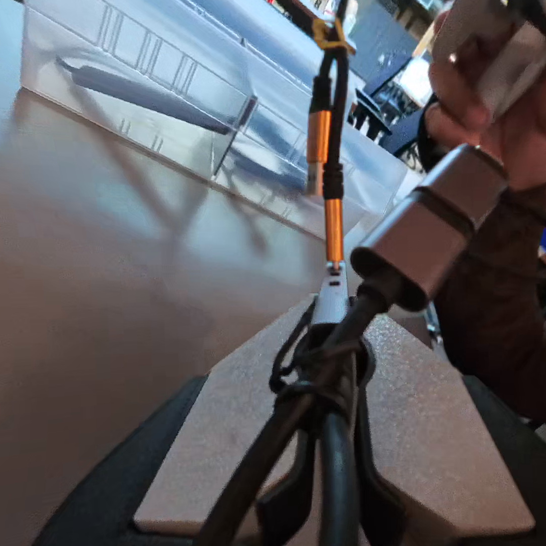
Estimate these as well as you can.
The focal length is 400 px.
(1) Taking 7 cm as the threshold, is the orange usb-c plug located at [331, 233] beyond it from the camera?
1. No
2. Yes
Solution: 2
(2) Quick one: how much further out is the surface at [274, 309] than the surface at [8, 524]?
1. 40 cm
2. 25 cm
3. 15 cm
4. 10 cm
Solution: 3
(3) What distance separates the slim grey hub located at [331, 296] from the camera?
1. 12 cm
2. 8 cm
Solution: 1
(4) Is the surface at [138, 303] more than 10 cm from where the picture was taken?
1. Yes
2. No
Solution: 1
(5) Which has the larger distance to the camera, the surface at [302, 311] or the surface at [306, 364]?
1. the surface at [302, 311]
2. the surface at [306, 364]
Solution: 1
